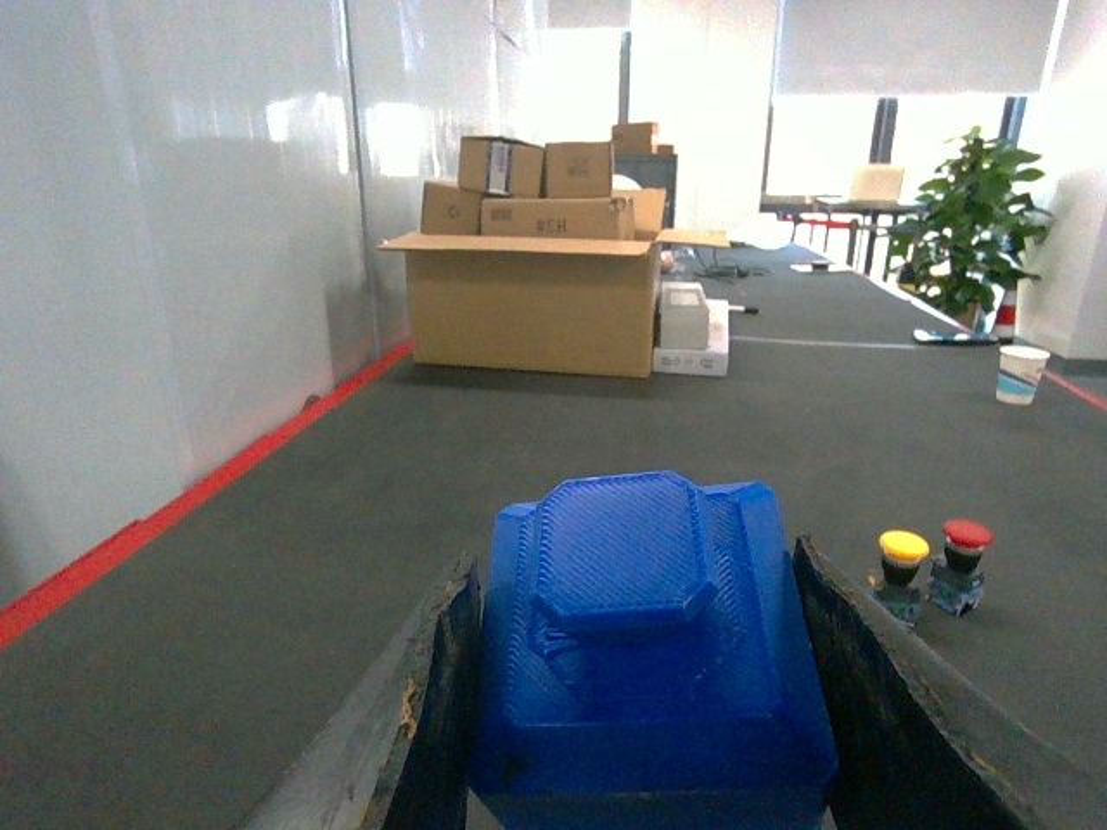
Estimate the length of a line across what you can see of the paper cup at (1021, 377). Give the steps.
Actual size: about 9.9 cm
Edges: (1019, 404), (1025, 346)
Apparent size = sqrt((1025 - 1019)^2 + (404 - 346)^2) = 58 px
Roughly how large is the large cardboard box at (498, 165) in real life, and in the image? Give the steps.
Actual size: about 15.1 cm
Edges: (459, 163), (541, 169)
Apparent size = sqrt((541 - 459)^2 + (169 - 163)^2) = 82 px
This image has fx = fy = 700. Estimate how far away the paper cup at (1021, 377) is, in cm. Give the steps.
Depth = focal length * actual size / apparent size = 700 * 9.9 / 58 = 119.5 cm
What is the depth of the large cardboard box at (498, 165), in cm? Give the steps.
Depth = focal length * actual size / apparent size = 700 * 15.1 / 82 = 128.9 cm
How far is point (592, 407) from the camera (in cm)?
114.2
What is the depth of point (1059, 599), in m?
0.646
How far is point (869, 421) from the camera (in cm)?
110.5
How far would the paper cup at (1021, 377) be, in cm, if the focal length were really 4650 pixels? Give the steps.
Depth = focal length * actual size / apparent size = 4650 * 9.9 / 58 = 793.7 cm
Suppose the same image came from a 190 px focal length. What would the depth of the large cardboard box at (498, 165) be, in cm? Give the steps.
Depth = focal length * actual size / apparent size = 190 * 15.1 / 82 = 35.0 cm
